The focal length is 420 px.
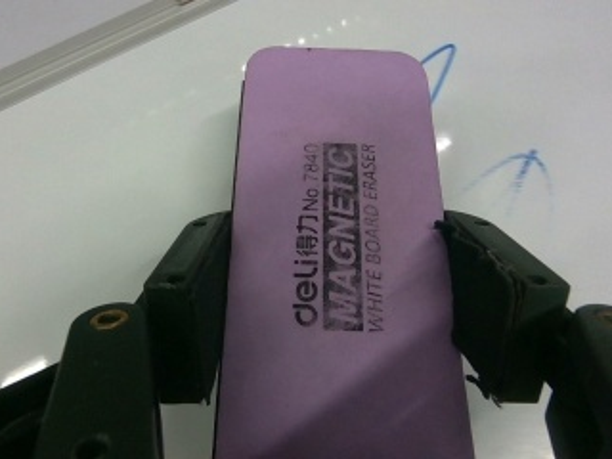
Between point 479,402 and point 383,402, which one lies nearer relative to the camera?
point 383,402

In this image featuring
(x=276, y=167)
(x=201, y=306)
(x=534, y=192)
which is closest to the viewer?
(x=201, y=306)

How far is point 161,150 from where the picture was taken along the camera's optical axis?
0.142 metres

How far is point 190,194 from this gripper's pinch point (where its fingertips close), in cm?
5.4

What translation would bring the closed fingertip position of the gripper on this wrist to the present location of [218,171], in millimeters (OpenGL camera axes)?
(-36, 27, -25)

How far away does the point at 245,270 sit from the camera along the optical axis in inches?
3.32

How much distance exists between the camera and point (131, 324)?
0.208 feet

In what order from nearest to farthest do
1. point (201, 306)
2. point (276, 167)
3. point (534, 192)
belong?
point (201, 306) < point (276, 167) < point (534, 192)

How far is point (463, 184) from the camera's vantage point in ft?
0.443

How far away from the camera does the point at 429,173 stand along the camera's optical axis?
0.094m

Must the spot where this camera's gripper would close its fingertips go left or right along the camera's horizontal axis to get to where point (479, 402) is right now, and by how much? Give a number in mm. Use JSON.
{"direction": "right", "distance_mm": 38}

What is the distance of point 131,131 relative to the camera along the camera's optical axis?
0.477ft

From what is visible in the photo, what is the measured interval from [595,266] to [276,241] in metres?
0.100

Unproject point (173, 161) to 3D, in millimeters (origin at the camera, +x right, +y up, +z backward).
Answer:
(-45, 23, -141)

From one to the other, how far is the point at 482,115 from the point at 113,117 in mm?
131

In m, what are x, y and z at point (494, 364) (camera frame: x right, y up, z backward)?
(0.032, -0.023, -0.071)

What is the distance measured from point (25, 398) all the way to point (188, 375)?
2.4 centimetres

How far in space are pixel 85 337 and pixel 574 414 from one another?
0.241 feet

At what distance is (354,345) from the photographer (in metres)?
0.080

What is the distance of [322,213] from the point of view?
0.293ft

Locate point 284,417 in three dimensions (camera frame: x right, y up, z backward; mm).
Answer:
(-4, -34, -75)

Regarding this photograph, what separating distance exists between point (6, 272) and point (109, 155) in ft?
0.161

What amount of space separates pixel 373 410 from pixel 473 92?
0.389 feet

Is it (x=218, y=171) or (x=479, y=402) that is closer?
(x=479, y=402)

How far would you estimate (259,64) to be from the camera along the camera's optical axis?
0.104 m

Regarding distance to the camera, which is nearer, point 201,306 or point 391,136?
point 201,306

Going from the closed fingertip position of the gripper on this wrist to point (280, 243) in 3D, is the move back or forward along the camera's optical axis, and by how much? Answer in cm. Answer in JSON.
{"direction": "back", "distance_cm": 2.7}
